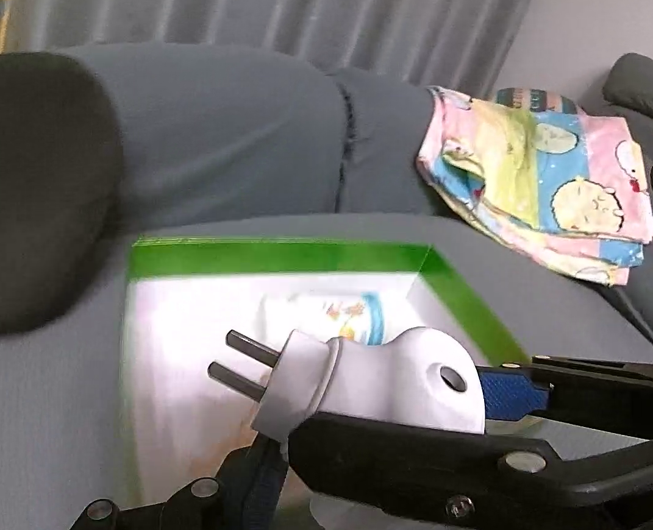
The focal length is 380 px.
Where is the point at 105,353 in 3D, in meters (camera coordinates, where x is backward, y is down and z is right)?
(-0.249, 0.060, -0.173)

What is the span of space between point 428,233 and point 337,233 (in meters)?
0.17

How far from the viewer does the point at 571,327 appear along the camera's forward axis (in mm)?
478

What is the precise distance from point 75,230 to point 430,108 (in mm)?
579

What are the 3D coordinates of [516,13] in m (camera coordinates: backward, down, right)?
(-1.061, -0.996, 0.664)

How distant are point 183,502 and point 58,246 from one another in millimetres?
244

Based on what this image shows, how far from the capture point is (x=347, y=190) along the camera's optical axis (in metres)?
0.59

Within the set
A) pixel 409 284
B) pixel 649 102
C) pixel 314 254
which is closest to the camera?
pixel 314 254

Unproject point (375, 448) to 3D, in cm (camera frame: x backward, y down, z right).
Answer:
(-6.4, 3.4, 0.9)

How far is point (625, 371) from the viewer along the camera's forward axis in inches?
4.08

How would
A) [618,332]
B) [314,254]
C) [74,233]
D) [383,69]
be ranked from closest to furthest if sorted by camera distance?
[74,233] → [314,254] → [618,332] → [383,69]

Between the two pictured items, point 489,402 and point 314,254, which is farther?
point 314,254

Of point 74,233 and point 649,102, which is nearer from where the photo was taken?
point 74,233

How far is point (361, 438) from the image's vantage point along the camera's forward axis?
66 millimetres

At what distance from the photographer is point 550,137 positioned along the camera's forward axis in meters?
0.73

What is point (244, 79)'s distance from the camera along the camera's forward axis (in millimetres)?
467

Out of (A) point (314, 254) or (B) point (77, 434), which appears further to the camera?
(A) point (314, 254)

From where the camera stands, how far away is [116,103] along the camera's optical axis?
0.36 meters

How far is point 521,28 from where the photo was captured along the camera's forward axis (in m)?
1.10

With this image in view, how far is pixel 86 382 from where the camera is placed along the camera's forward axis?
0.22m

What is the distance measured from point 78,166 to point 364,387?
0.914ft

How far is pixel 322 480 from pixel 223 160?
46.0 cm

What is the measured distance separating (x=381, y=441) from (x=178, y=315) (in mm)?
256
